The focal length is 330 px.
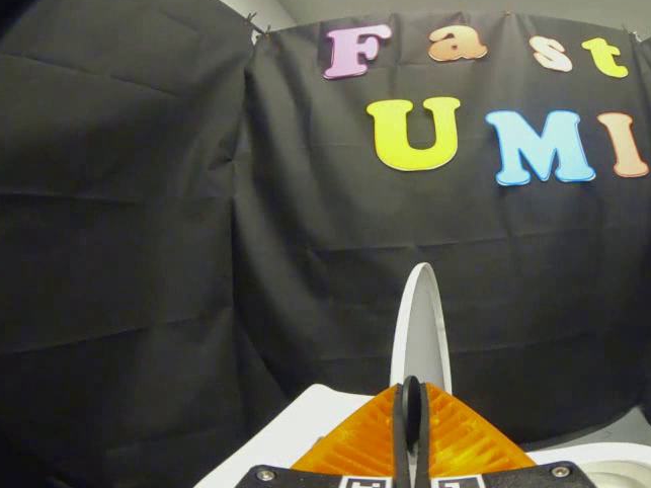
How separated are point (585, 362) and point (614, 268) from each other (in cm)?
40.1

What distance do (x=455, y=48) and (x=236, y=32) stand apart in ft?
3.04

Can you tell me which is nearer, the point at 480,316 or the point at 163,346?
the point at 163,346

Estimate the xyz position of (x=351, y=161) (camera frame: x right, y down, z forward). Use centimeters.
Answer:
(7.9, -31.9, 109.1)

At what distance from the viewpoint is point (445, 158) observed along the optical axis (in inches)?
39.76

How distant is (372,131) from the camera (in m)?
1.09

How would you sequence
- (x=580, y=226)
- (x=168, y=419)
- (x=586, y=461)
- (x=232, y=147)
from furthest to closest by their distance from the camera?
1. (x=232, y=147)
2. (x=580, y=226)
3. (x=168, y=419)
4. (x=586, y=461)

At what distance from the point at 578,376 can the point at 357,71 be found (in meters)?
1.55

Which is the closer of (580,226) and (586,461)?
(586,461)

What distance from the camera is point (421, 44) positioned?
107.7 cm

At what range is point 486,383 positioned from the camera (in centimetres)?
90.3

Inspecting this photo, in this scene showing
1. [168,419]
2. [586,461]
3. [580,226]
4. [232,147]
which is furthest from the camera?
[232,147]

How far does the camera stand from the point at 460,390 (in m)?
0.93

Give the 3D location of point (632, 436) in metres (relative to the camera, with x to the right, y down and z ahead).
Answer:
(1.083, 0.886, 0.631)

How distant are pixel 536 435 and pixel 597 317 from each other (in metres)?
0.58

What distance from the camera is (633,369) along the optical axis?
0.75m

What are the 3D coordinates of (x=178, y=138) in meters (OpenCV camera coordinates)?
(-0.480, -0.364, 0.920)

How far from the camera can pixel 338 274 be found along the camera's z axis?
108.4cm

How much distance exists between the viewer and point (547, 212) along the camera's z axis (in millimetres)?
883

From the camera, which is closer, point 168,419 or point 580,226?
point 168,419

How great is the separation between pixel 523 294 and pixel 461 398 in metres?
0.46

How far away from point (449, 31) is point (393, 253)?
3.580ft

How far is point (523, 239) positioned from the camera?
903 millimetres
